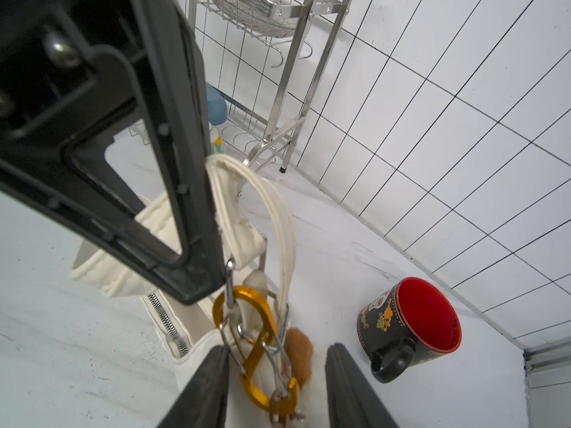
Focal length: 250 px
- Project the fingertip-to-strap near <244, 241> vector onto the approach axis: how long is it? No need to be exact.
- 1 cm
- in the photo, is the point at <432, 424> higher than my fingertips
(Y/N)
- N
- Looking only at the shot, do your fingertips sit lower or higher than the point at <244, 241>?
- lower
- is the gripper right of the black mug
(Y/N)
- N
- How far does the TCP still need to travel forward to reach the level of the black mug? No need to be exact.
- 19 cm
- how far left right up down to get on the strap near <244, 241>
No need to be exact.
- 1 cm left, 4 cm up
